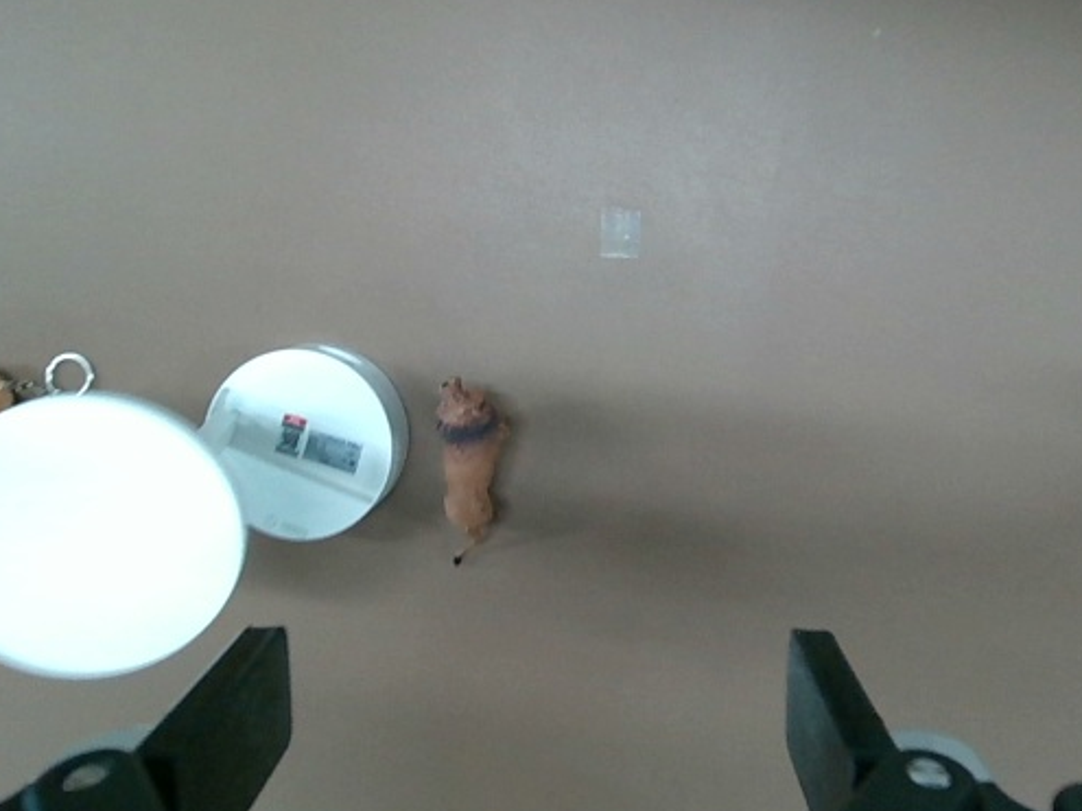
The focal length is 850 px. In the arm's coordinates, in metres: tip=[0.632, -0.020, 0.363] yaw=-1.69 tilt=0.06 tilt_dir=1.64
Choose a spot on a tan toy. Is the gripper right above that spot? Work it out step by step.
Tan toy: pixel (473, 429)
Spot straight below the gripper: (614, 369)
Gap right in the image ~ -0.076 m
Gap up in the image ~ -0.023 m
Image right, in the arm's axes = (cos(yaw), sin(yaw)) = (cos(-1.69), sin(-1.69)) = (-0.119, -0.993)
Image up, in the arm's axes = (-sin(yaw), cos(yaw)) = (0.993, -0.119)
Move = gap right * image right + gap up * image up = -0.076 * (-0.119, -0.993) + (-0.023) * (0.993, -0.119) = (-0.014, 0.078) m
Target = tip + move = (0.632, -0.020) + (-0.014, 0.078) = (0.618, 0.058) m
Length of the move = sqrt((-0.014)**2 + 0.078**2) = 0.079 m
Lined up (within 0.02 m)? 0.079 >= 0.02, so no
